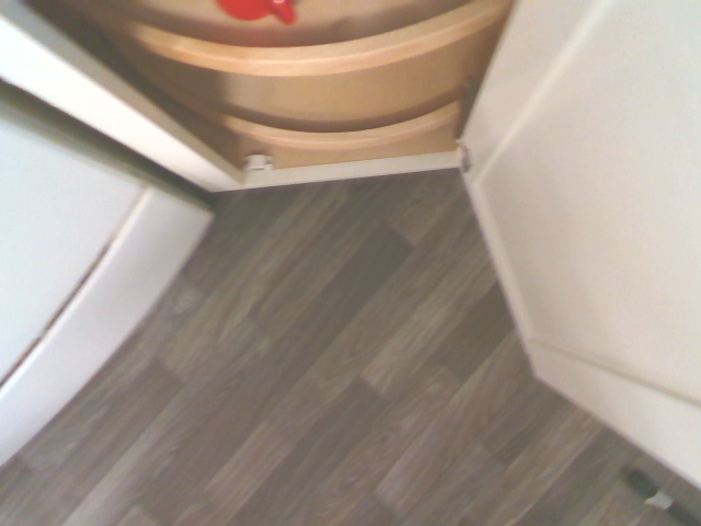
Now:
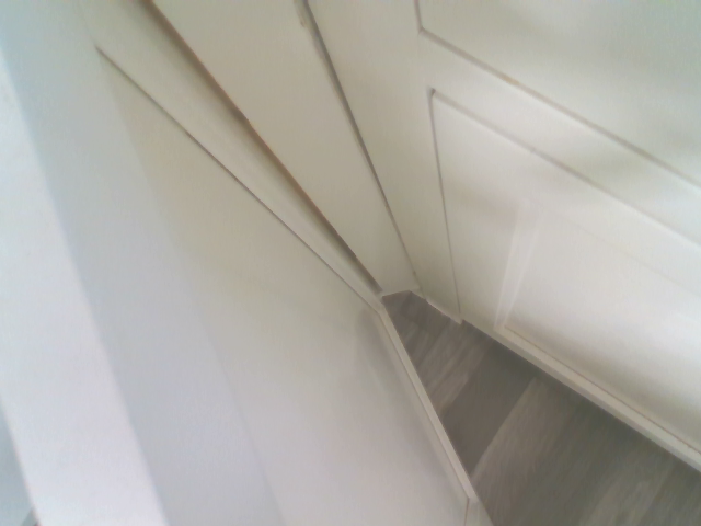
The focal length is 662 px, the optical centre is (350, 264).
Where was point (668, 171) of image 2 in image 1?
out of view
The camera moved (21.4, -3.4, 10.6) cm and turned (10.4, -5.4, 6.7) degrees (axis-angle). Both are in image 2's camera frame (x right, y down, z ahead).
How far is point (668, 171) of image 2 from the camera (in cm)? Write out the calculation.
Same point in image 1: out of view, so can't triangulate
Estimated depth ~ 20.3 cm
